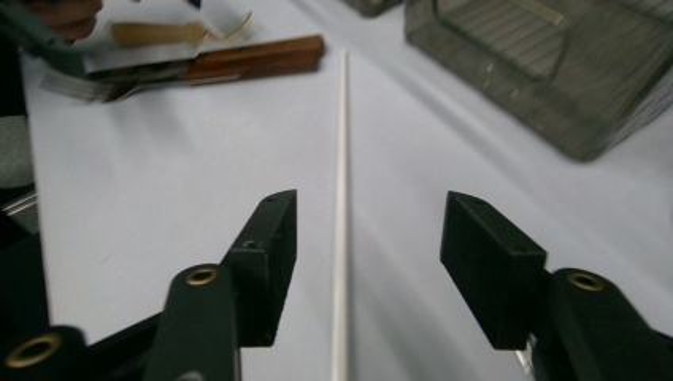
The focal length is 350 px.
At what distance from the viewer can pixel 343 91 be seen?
23.0cm

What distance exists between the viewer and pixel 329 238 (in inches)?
6.74

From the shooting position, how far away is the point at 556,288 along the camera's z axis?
0.063 meters

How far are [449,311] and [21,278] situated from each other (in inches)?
12.91

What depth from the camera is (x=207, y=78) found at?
0.814 feet

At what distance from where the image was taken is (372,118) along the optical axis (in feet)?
0.695

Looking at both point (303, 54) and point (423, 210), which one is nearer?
point (423, 210)

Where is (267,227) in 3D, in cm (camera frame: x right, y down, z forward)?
(-1.6, 0.9, 8.2)

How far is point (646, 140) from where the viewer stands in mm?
177

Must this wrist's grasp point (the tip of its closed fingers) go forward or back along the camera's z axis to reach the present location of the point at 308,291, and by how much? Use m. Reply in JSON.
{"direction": "forward", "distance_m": 0.046}

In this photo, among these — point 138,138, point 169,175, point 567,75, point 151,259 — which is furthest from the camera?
point 138,138

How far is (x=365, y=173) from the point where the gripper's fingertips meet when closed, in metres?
0.079

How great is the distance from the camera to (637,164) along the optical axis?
17.0 cm

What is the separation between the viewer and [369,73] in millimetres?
235

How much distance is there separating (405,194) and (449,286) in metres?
0.051

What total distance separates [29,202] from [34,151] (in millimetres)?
1168

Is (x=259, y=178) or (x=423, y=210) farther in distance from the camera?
(x=259, y=178)

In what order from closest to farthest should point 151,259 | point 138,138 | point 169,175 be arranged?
1. point 151,259
2. point 169,175
3. point 138,138

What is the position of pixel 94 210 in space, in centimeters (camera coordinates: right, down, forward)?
(-14.4, 1.2, 20.4)

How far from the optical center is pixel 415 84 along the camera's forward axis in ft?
0.730

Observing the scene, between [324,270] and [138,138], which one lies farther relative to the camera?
[138,138]

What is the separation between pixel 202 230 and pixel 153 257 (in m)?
0.028

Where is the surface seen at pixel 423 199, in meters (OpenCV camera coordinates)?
(0.044, 0.004, 0.176)

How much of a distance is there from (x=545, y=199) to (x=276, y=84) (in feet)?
0.594

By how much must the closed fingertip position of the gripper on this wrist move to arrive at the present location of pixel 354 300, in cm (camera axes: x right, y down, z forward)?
(-0.1, 4.2, 4.0)

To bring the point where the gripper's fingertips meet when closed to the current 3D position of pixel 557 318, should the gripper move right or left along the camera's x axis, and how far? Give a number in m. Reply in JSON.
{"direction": "right", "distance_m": 0.030}

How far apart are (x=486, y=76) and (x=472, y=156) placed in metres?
0.051
